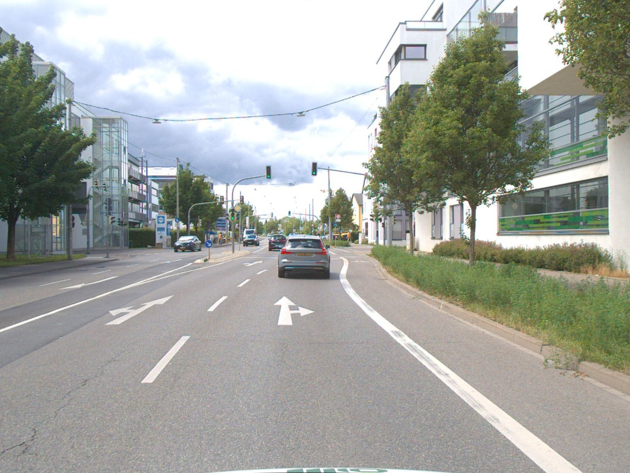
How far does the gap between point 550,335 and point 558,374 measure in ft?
4.45

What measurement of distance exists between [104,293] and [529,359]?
40.4 ft

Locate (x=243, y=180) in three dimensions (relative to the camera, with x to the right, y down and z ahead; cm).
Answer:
(-533, -398, 4742)

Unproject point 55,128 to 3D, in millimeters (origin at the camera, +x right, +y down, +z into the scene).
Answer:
(-15436, -6111, 37476)

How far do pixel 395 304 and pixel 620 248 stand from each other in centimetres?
1313

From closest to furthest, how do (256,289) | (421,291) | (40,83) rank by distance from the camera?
(421,291) < (256,289) < (40,83)

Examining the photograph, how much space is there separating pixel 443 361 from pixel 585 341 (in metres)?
1.80

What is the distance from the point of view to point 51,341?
9.06 meters

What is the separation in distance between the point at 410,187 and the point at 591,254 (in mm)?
8770

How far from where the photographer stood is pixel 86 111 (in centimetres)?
7287

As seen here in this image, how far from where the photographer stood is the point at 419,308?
13.7 meters

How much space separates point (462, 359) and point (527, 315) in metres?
2.70

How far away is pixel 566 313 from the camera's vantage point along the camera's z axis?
8.99 m

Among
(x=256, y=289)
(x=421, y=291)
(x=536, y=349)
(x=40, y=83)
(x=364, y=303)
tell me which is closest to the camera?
(x=536, y=349)

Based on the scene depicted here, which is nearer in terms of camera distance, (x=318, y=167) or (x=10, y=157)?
(x=10, y=157)

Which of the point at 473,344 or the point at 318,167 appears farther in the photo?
the point at 318,167

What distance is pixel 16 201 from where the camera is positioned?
3909 centimetres

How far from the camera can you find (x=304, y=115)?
41069 mm

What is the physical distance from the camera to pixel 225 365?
7.49 meters

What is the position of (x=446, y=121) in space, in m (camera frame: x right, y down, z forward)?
(3.55, -2.96, 17.22)

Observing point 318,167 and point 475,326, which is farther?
point 318,167

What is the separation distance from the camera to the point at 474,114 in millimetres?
18611

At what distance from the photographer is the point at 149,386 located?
21.1 feet
